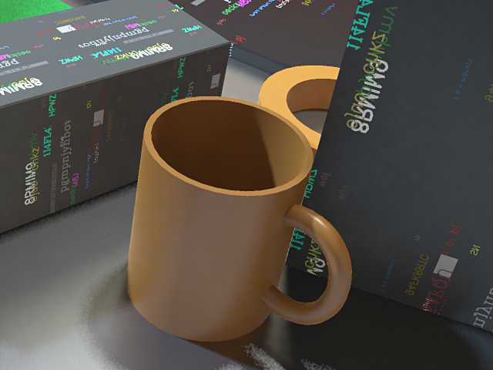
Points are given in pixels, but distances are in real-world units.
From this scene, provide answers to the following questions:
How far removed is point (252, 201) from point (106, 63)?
0.425ft

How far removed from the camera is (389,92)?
36.7cm

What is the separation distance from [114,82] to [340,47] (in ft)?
0.859

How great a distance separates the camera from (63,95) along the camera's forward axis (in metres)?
0.396

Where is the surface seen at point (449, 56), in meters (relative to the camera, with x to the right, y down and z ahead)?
(0.086, -0.054, 0.351)

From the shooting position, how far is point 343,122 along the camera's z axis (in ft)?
1.253

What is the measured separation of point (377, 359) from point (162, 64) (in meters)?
0.185

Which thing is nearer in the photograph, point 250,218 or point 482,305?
point 250,218

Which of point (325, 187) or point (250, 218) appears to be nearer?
point (250, 218)

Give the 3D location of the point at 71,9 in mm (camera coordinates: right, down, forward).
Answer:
(-97, -97, 460)

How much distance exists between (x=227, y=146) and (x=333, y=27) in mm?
284

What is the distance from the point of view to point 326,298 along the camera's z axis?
359 millimetres

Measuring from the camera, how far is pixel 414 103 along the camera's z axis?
36.7 centimetres

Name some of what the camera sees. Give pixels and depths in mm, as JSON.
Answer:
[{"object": "mug", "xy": [223, 236], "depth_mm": 347}]

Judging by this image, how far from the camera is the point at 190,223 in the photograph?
34.6 centimetres

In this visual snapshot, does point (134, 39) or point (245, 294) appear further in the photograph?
point (134, 39)

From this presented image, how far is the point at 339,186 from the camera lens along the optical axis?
15.81 inches

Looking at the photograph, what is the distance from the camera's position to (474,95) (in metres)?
0.357
